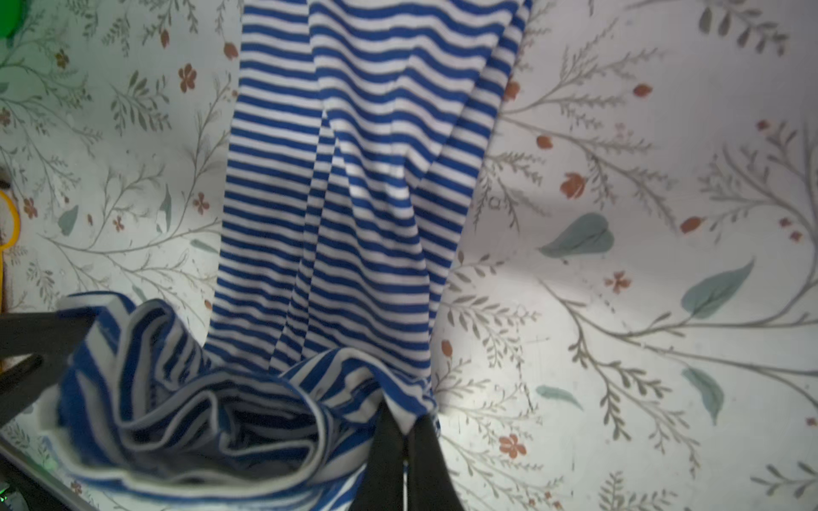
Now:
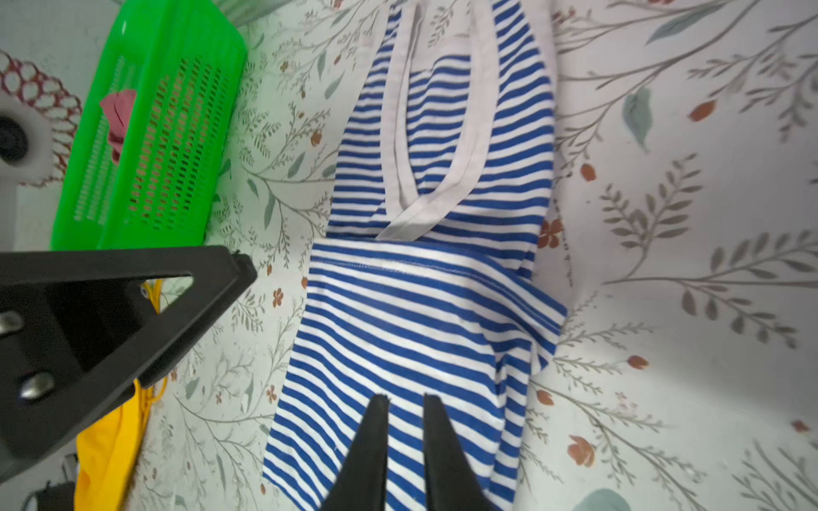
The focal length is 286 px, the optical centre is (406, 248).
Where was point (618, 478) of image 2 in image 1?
[603, 201]
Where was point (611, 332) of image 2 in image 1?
[623, 63]
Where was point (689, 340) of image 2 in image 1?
[695, 60]
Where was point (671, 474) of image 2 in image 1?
[649, 187]
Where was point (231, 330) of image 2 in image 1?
[118, 135]
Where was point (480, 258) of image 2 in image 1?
moved
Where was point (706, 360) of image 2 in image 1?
[705, 78]
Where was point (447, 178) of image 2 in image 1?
out of view
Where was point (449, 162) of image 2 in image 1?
out of view
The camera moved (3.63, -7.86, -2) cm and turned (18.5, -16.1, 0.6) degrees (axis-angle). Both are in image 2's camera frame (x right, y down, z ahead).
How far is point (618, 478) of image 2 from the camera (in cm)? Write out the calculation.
Match in image 1: (603, 201)
Lens distortion: small, but non-square pixels can throw off triangulation
Depth ≈ 12.8 cm
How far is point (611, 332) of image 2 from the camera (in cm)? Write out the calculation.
Match in image 1: (623, 63)
Lens distortion: small, but non-square pixels can throw off triangulation
Depth ≈ 13.8 cm
